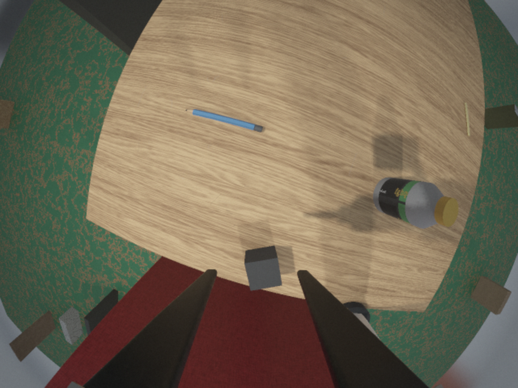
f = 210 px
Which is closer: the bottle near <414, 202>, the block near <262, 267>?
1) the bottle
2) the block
1

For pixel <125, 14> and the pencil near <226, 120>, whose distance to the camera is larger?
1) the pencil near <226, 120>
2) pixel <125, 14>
2

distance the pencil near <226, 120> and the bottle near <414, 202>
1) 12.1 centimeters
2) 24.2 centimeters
2

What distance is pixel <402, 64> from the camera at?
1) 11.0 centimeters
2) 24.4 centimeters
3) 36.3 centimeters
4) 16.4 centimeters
2

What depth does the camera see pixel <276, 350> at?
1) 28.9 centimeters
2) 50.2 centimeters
2

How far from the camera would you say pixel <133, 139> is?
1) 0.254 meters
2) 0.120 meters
1

